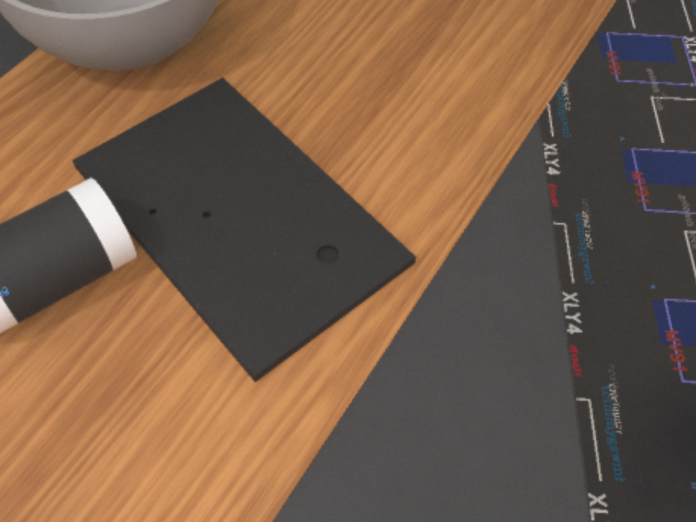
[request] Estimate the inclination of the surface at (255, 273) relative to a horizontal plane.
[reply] 0°
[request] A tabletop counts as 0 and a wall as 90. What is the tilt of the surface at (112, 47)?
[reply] 75°
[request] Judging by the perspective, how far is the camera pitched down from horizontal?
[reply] 57°
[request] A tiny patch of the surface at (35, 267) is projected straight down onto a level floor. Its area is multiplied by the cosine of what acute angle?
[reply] 46°
